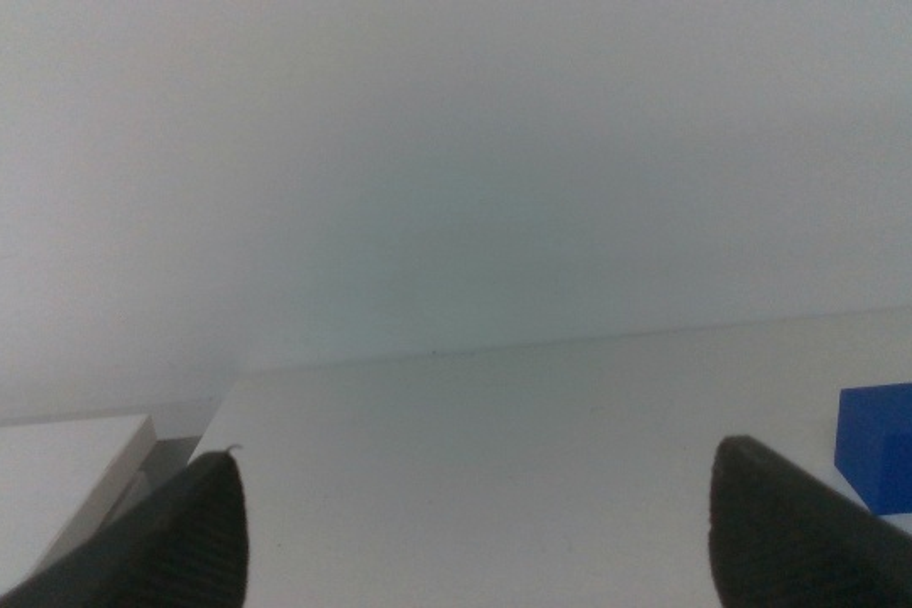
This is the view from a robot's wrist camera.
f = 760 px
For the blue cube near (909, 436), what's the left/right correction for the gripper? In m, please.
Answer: right 0.23 m
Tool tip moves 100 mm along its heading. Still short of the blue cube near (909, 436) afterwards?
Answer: yes
